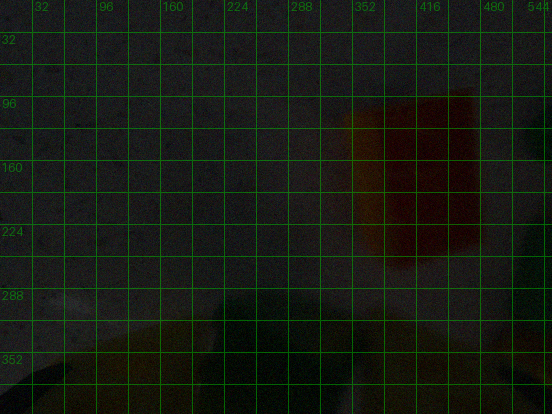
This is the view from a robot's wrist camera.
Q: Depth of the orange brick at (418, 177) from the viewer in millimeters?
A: 97 mm
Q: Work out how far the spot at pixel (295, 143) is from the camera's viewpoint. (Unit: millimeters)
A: 110 mm
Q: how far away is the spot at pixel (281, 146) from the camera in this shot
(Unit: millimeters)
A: 109 mm
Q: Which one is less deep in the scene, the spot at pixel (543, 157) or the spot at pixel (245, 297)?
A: the spot at pixel (245, 297)
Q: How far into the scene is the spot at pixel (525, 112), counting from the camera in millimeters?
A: 124 mm
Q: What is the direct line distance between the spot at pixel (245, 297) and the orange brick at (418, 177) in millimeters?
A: 59 mm
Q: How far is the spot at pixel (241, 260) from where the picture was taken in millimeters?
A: 114 mm
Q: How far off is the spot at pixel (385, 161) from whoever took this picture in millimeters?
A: 94 mm
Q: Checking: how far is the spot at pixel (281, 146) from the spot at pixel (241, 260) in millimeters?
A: 40 mm
